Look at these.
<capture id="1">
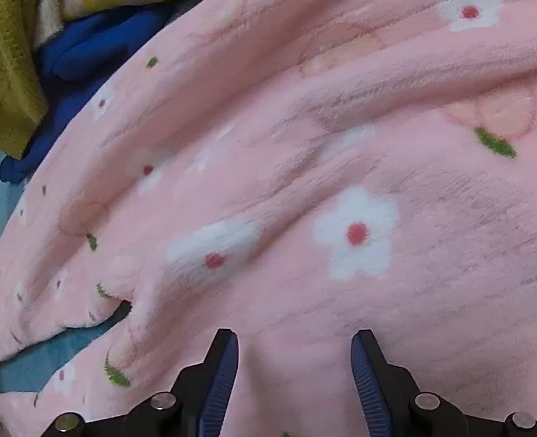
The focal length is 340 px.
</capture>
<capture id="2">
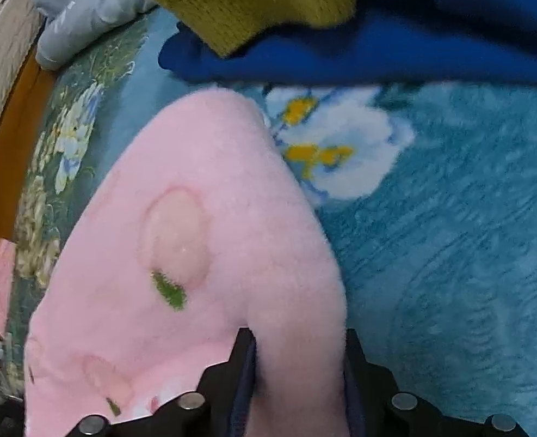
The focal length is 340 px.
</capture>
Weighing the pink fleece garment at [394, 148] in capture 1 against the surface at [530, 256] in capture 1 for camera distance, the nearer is the surface at [530, 256] in capture 1.
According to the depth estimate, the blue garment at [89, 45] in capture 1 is 27.3 centimeters from the camera.
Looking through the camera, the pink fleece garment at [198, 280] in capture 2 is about 12.4 centimeters away.
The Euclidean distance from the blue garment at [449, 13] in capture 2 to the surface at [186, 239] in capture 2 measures 18.5 centimeters.
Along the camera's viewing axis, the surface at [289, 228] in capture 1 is 14.3 centimeters out.
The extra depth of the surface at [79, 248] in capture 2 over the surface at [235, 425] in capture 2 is 9.2 centimeters.
